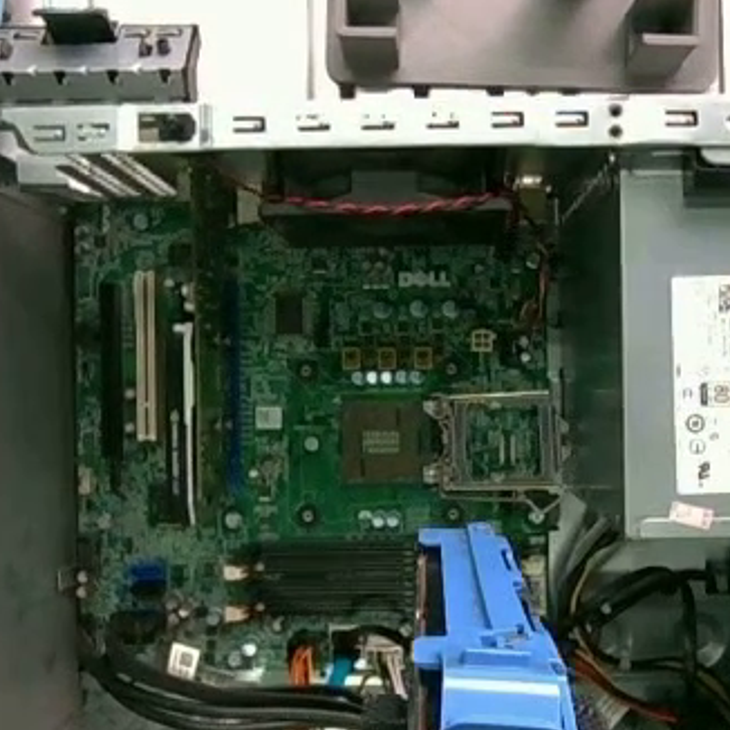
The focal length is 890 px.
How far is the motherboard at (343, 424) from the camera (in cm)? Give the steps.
Actual span: about 24.3 cm
Edge pixels: (78, 426), (555, 423)
Span in the image = sqrt((555 - 78)^2 + (426 - 423)^2) = 477 px
Distance from the camera = focal length * actual span / span in the image = 890 * 24.3 / 477 = 45.3 cm
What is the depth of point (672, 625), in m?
0.47
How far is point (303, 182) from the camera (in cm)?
32.0
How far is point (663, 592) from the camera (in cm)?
46.5
